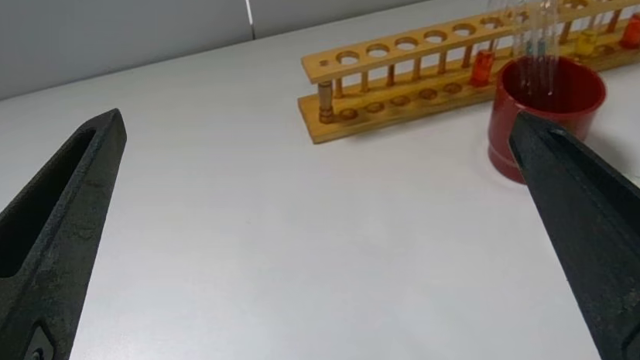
the point at (248, 21)/the point at (357, 222) closer to camera:
The point at (357, 222)
the point at (10, 350) depth (from camera):
6.8 cm
distance camera to the point at (450, 202):
46.3 cm
the point at (551, 292) z-depth:
40.3 cm
